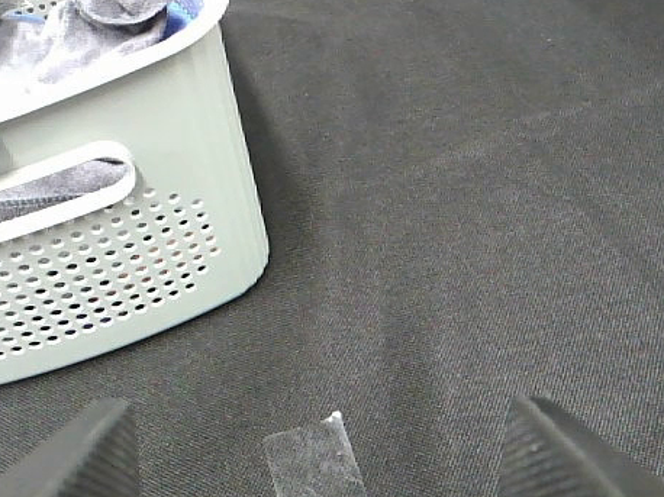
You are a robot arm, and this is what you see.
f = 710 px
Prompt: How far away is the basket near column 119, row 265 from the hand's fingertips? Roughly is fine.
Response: Roughly 11 inches.

